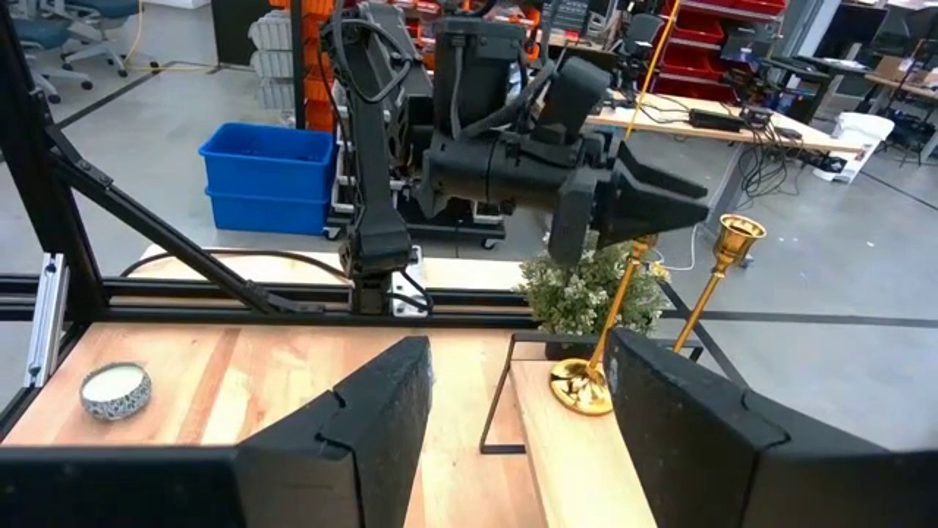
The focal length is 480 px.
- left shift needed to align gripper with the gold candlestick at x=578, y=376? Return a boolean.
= false
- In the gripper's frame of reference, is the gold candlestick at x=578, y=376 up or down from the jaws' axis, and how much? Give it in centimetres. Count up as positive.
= -20.4
